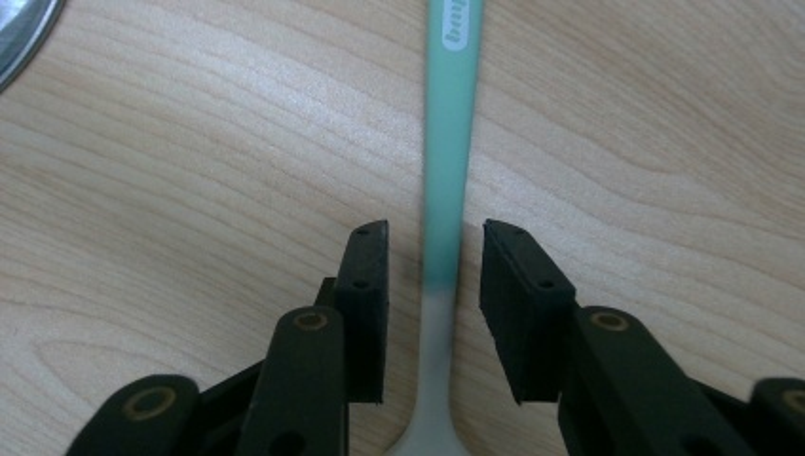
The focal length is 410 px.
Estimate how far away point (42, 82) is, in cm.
11.7
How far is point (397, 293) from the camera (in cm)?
12.0
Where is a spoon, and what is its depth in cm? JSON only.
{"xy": [428, 437], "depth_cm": 12.3}
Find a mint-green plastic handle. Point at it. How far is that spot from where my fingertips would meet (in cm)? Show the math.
Where the fingertips would meet: at (434, 251), depth ≈ 11.2 cm
Mint-green plastic handle: at (454, 37), depth ≈ 11.1 cm
Forward = object depth - fingertip depth = 11.1 - 11.2 = -0.1 cm
Right of the fingertips ≈ 0.5 cm
Down from the fingertips ≈ -5.8 cm
Distance = sqrt(forward^2 + right^2 + down^2) = sqrt((-0.1)^2 + 0.5^2 + (-5.8)^2) = 5.8 cm
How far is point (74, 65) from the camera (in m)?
0.12
